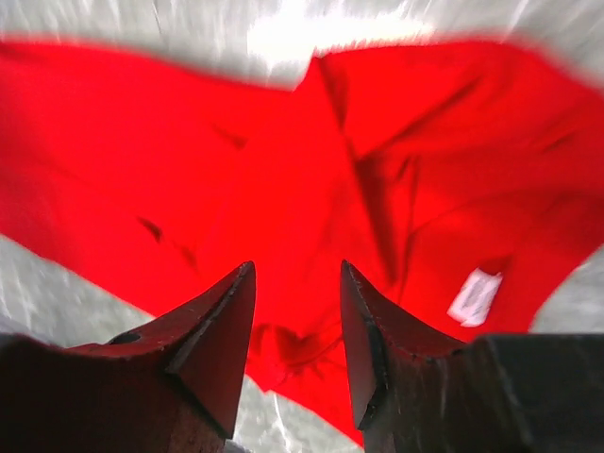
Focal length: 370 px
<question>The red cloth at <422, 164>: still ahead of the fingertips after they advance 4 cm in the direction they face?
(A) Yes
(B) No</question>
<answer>A</answer>
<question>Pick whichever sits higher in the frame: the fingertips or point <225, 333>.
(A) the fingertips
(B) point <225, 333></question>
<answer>A</answer>
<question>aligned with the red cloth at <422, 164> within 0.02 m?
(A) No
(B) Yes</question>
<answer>A</answer>
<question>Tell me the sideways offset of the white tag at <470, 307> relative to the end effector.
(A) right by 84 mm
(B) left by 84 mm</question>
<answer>A</answer>
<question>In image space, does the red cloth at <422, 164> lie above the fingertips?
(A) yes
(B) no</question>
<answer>A</answer>
